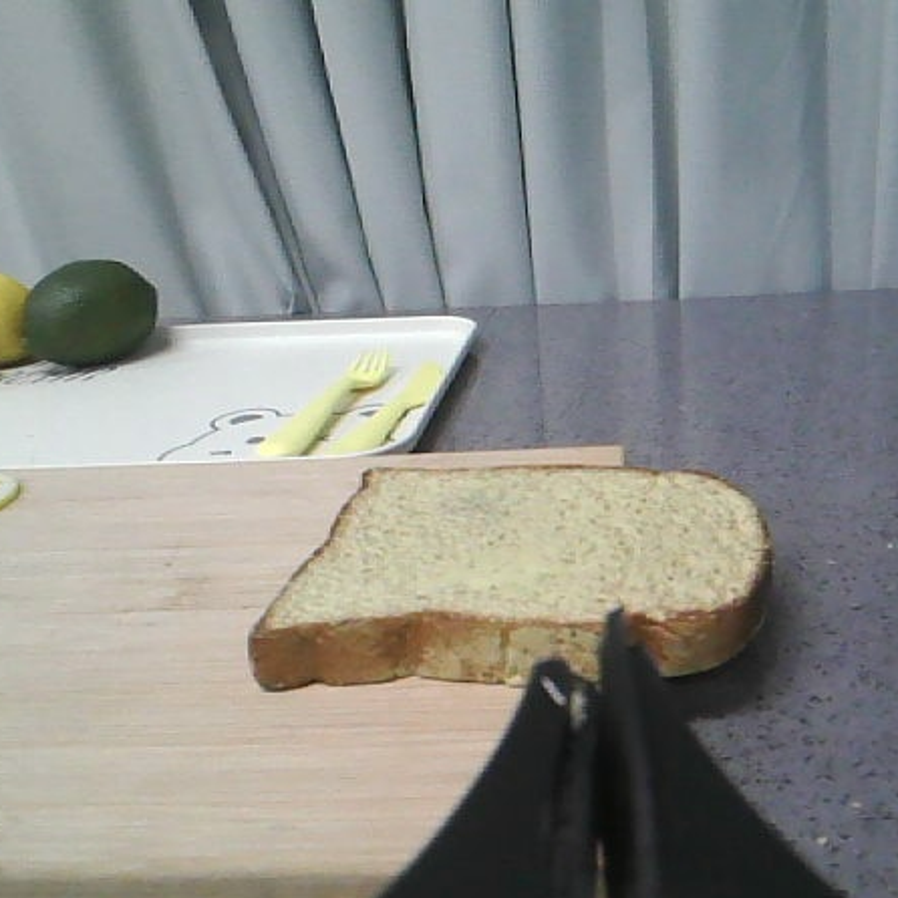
[request] To grab the bread, do I steer left or right?
[reply] left
[request] How far must you still advance to be level with the bread (centimetres)? Digits only.
[reply] 16.3
